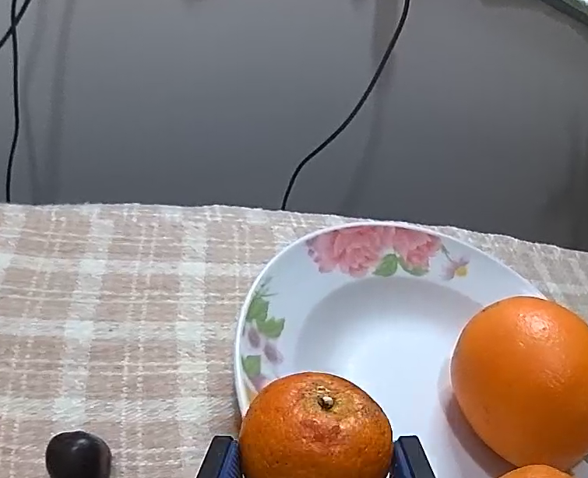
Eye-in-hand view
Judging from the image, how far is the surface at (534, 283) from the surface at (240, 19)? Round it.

0.29 m

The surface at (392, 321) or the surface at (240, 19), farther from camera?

the surface at (240, 19)

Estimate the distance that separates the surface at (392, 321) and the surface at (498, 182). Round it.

0.35 m

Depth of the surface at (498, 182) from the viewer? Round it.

0.50 m

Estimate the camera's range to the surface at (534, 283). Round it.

0.30 m

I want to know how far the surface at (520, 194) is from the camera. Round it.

0.52 m

